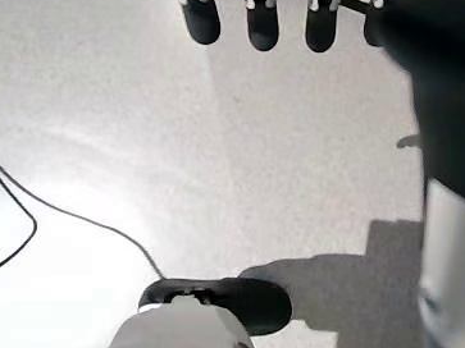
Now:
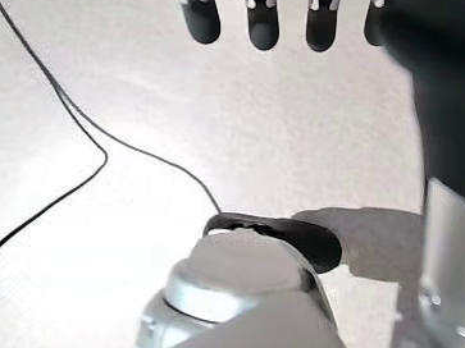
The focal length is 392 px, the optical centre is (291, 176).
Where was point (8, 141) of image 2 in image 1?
out of view
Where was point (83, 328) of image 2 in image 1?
out of view
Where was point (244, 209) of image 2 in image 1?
[186, 271]
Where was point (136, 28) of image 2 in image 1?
[72, 79]
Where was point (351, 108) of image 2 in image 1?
[299, 158]
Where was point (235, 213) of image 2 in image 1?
[175, 278]
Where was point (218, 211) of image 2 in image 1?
[158, 276]
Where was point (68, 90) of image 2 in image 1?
out of view
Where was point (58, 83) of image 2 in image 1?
out of view
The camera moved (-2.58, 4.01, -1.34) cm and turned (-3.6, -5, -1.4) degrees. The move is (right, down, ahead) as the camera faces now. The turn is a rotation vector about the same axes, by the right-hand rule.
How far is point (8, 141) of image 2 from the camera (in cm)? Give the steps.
Match in image 1: out of view, so can't triangulate
Depth by eye ≈ 56.3 cm
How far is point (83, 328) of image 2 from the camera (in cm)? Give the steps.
Match in image 1: out of view, so can't triangulate
Depth by eye ≈ 52.7 cm
